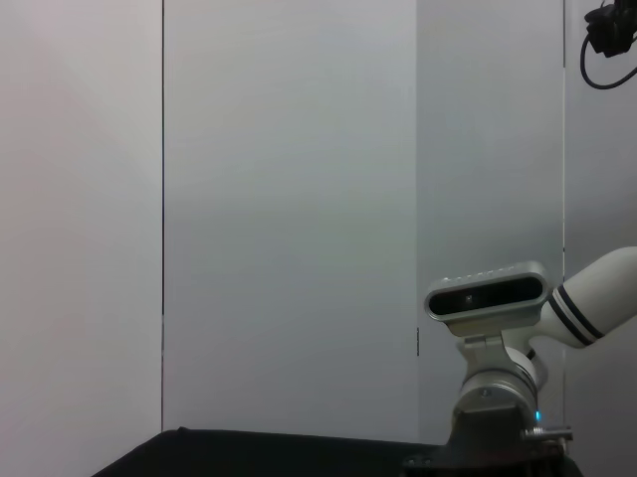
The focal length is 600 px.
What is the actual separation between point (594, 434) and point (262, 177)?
603 mm

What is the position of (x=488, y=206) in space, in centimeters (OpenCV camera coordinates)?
(25.4, -5.0, 87.5)

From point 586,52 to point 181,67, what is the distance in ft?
1.929

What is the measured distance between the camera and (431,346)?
0.881 metres

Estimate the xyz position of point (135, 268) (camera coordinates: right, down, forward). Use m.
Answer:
(-0.247, 0.039, 0.855)

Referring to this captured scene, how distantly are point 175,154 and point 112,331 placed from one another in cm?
28.8

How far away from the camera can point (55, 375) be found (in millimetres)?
686

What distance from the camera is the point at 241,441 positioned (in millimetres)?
864

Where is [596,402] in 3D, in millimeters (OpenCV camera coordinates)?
(402, 229, 865)

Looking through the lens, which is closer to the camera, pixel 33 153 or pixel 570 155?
pixel 33 153

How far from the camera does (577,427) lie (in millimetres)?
866

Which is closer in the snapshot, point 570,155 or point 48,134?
point 48,134

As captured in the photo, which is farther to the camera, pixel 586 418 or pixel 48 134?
pixel 586 418

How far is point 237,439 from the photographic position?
0.873m

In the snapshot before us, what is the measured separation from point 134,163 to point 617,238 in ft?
2.236

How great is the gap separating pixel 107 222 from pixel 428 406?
1.687 ft

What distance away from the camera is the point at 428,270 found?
2.897ft

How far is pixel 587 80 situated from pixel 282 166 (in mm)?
449

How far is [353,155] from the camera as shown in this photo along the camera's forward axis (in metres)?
0.899

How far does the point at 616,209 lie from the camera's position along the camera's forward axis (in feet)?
2.804

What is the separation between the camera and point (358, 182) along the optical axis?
897 millimetres
